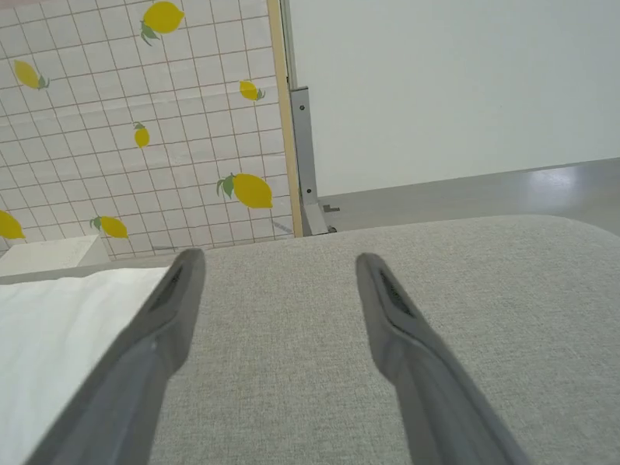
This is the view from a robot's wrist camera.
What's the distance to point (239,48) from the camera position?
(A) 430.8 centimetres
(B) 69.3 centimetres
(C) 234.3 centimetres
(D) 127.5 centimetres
(B)
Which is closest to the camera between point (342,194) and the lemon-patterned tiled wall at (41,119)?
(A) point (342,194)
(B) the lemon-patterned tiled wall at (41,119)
(B)
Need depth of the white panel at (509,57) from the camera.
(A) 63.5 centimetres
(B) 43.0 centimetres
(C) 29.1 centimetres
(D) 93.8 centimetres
(D)
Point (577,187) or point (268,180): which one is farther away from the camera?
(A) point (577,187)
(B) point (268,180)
(A)
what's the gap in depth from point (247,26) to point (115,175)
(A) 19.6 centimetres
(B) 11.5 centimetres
(B)
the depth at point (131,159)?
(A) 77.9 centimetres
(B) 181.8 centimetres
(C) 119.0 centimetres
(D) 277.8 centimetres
(A)
